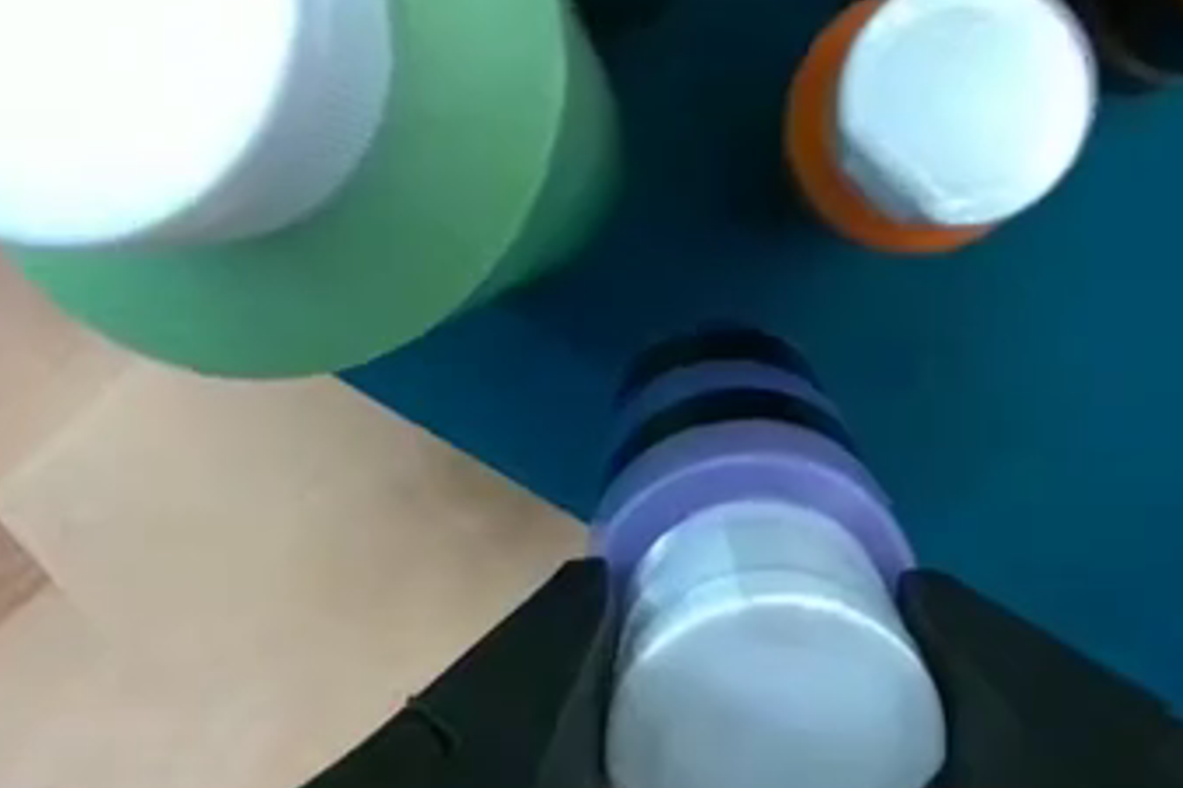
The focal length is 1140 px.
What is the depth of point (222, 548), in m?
0.235
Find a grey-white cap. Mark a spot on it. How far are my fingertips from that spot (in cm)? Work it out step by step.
Where the fingertips would meet: at (755, 615), depth ≈ 11.0 cm
Grey-white cap: at (775, 709), depth ≈ 8.6 cm
Forward = object depth − fingertip depth = 8.6 − 11.0 = -2.4 cm
Right of the fingertips ≈ -0.1 cm
Down from the fingertips ≈ 0.3 cm
Distance = √(forward² + right² + down²) = √((-2.4)² + (-0.1)² + 0.3²) = 2.4 cm
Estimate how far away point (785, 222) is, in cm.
22.0
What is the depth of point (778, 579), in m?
0.088
